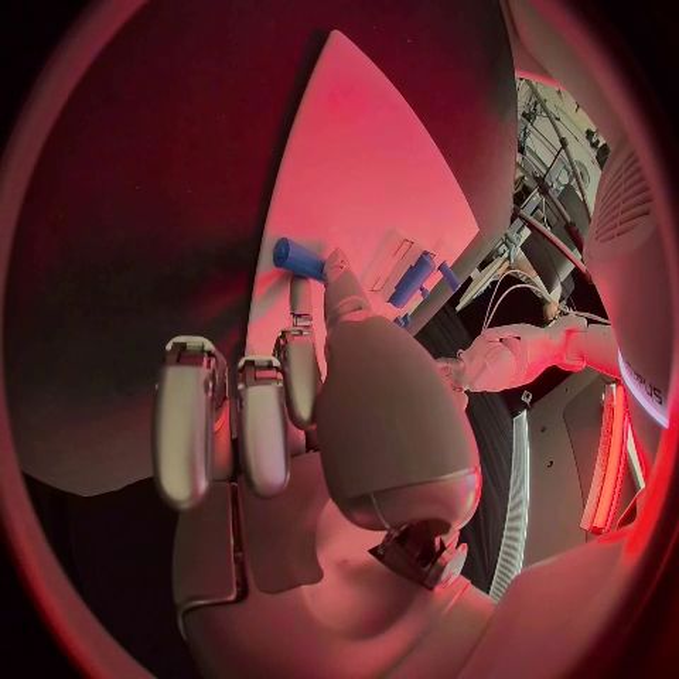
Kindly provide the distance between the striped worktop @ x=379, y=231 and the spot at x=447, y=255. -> I don't see any striped worktop in this image.
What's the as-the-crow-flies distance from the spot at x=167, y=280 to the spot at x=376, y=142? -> 13.2 centimeters
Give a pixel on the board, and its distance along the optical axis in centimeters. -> x=367, y=157, 9.0 centimeters
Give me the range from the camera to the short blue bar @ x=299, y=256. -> 10.6 centimeters
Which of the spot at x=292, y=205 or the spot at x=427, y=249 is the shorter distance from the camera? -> the spot at x=292, y=205
